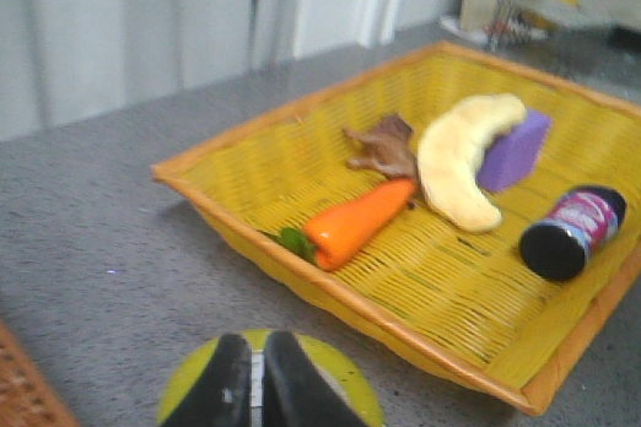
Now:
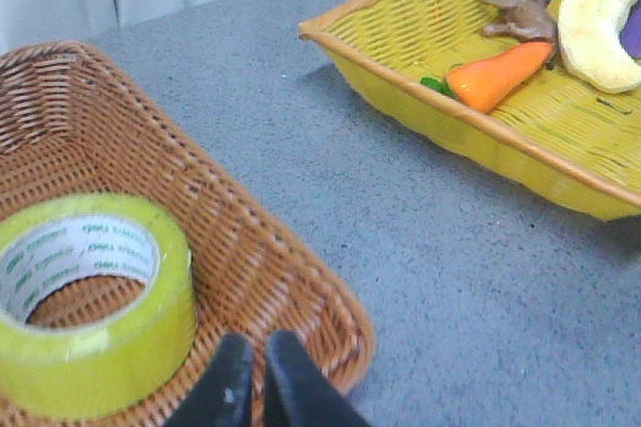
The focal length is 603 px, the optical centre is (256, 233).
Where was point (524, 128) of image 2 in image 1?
[388, 273]
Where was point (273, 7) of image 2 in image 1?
[139, 129]
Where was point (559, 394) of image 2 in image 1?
out of view
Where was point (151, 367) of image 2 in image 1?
out of view
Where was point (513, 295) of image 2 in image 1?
out of view
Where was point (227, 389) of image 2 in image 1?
on the gripper
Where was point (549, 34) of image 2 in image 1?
[410, 172]
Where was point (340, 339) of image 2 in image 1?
out of view
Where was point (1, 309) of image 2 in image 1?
out of view
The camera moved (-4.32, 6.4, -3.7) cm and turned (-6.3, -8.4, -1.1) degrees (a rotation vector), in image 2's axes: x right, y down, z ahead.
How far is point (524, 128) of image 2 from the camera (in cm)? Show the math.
In image 1: (388, 273)
Lens distortion: small
Without the rotation = (388, 273) rotated by (6.3, 8.4, 1.1) degrees = (484, 210)
Shift in y = 210 - 128 = 82 px
Pixels from centre = 210 - 233 = -23 px
Depth = (focal length * move down - pixels from centre * move ahead) / shift = (603 * 6.4 - (-23) * (-3.7)) / 82 = (3859.2 - 85.1) / 82 = 3774.1 / 82 = 46.0 cm
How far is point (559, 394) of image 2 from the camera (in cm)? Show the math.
In image 1: out of view, so can't triangulate
Depth by eye ~ 31.1 cm
